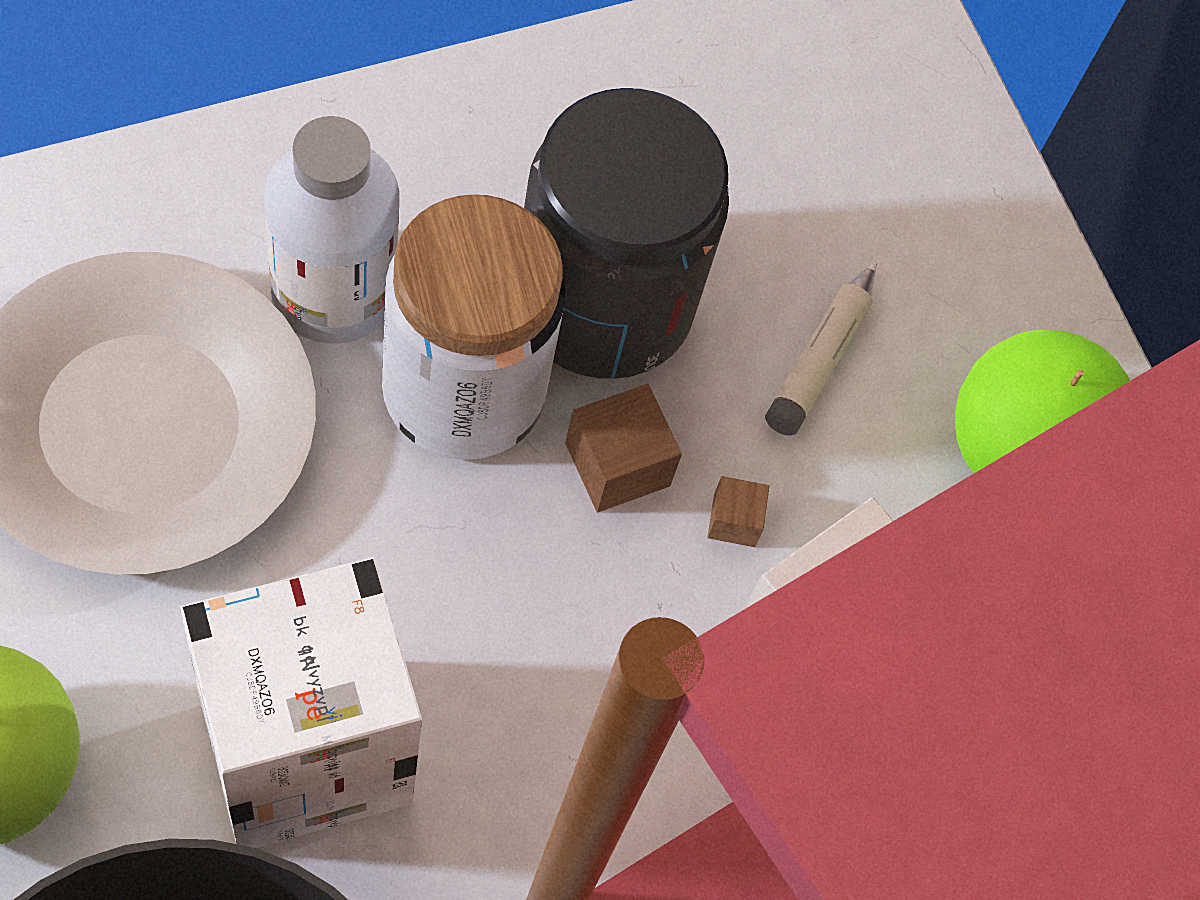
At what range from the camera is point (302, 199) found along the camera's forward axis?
0.81 m

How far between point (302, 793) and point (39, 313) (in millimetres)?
251

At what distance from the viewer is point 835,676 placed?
1.672ft

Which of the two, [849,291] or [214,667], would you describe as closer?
[214,667]

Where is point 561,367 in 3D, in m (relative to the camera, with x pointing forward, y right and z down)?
(0.903, -0.017, -0.036)

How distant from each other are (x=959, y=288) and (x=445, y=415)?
255 mm

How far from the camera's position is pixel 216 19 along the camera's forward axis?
171.1 cm

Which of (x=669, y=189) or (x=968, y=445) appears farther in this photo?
(x=968, y=445)

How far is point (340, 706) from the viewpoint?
71.0 cm

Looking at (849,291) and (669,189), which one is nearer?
(669,189)

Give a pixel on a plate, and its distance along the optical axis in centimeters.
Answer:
(147,412), 86.9 centimeters

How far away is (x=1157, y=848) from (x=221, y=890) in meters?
0.38

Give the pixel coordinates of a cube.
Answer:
(738,511)

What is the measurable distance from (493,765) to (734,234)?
27.0cm

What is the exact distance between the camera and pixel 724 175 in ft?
2.68

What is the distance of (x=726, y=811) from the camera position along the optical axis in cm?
81.3

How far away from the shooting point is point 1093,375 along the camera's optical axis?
85.1cm

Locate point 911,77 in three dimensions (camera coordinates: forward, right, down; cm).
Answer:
(98.6, 14.7, -17.6)

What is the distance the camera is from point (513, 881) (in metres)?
0.81
